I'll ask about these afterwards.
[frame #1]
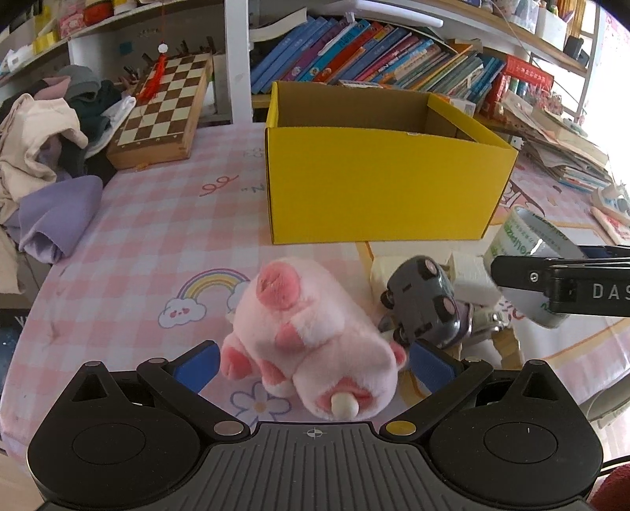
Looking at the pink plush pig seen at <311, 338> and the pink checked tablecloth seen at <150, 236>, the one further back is the pink checked tablecloth.
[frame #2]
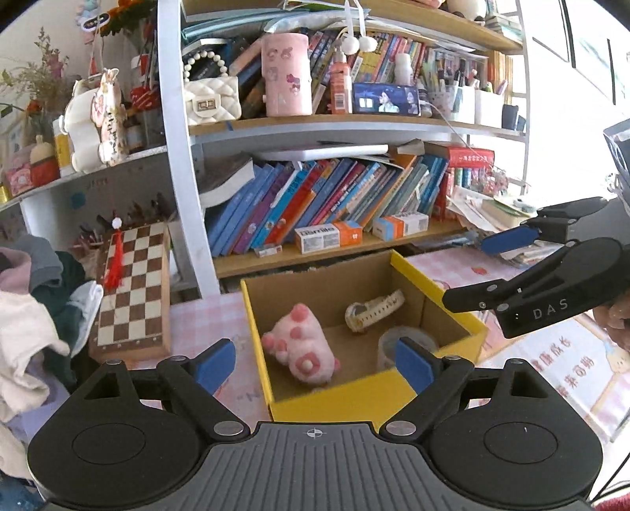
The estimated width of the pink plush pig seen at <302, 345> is 65mm.
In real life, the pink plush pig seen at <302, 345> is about 101mm long.
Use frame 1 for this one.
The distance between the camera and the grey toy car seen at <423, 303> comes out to 157mm.
